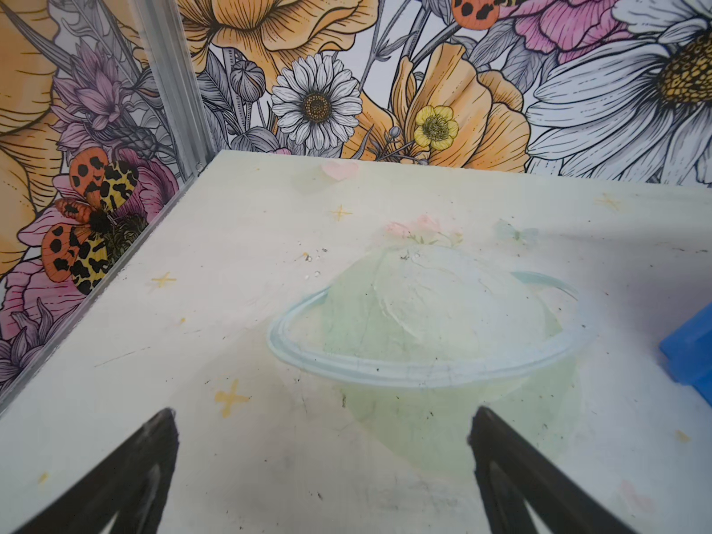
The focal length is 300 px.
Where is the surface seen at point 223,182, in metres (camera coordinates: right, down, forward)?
(-0.186, -0.110, 0.397)

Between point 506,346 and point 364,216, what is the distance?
0.195 m

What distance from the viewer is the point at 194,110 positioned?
41.1cm

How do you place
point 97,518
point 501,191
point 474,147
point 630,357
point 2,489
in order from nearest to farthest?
point 97,518 → point 2,489 → point 630,357 → point 501,191 → point 474,147

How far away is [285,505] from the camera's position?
174mm

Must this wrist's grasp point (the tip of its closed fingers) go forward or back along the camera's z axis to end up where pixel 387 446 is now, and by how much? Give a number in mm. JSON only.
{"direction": "forward", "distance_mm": 105}

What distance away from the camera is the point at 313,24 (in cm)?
35.0

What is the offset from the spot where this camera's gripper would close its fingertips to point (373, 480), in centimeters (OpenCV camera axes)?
(2.0, 7.3, 9.2)

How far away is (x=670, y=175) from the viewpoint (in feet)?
1.457

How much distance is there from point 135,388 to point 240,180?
0.276 m

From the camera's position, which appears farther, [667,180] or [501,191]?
[667,180]

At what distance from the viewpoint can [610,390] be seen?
23.6cm

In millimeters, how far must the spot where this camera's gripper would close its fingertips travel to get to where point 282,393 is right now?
135

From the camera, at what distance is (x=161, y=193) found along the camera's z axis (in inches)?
15.69

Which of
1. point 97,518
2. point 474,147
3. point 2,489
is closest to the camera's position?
point 97,518

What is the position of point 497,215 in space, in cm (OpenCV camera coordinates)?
(16.5, -5.8, 37.2)

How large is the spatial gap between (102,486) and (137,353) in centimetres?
20.9

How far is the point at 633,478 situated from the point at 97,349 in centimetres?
38.0

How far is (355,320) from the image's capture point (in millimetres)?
263

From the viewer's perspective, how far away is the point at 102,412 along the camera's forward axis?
0.645ft

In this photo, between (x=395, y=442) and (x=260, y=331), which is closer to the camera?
(x=395, y=442)

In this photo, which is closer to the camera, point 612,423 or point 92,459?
point 92,459

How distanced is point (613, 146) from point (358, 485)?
49.0cm

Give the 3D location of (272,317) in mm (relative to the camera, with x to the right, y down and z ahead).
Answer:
(-76, 41, 260)

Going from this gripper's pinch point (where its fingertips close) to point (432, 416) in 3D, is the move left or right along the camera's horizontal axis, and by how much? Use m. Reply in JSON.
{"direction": "right", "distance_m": 0.062}

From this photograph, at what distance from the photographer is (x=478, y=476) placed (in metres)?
0.100

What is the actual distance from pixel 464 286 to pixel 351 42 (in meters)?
0.301
